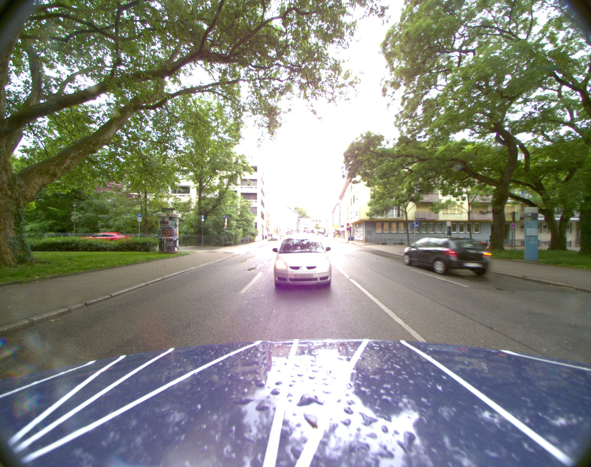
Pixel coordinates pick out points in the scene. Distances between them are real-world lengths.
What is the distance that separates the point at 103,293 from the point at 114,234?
67.9 feet

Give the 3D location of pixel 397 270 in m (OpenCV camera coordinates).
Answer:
(4.69, 1.60, 9.67)

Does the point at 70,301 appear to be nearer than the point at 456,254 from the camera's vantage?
Yes

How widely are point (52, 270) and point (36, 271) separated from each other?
403 millimetres

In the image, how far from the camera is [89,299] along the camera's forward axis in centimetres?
533

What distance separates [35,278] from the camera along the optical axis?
6483 mm

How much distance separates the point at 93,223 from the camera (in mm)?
26083

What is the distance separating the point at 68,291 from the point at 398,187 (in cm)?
2779

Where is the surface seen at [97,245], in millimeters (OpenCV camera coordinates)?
(-15342, 700, 15961)

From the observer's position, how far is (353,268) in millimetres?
9758

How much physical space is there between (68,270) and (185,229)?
1544cm

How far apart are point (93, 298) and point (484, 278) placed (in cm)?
1158

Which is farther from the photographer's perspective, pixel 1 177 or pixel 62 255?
pixel 62 255

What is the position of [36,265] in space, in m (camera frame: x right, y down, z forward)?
(-9.62, 1.07, 7.66)

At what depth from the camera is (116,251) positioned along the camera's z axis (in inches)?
647

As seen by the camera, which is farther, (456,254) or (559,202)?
(559,202)

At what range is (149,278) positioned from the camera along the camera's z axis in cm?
785

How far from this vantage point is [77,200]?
1121 inches

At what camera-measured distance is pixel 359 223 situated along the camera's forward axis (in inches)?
1581

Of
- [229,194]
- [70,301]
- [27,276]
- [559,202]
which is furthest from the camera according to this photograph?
[229,194]

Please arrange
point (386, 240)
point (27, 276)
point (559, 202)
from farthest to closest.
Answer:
point (386, 240), point (559, 202), point (27, 276)

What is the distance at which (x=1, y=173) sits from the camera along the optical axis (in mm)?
6784

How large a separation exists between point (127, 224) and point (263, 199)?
115ft
